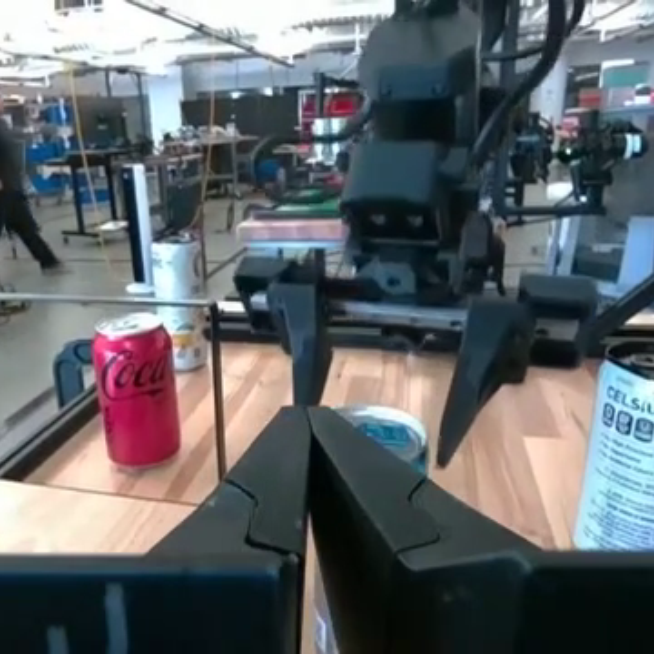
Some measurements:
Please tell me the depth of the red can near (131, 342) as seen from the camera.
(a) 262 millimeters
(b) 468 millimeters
b
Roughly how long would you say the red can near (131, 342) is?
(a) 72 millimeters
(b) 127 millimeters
b
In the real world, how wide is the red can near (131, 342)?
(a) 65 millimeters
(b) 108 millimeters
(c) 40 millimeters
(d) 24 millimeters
a
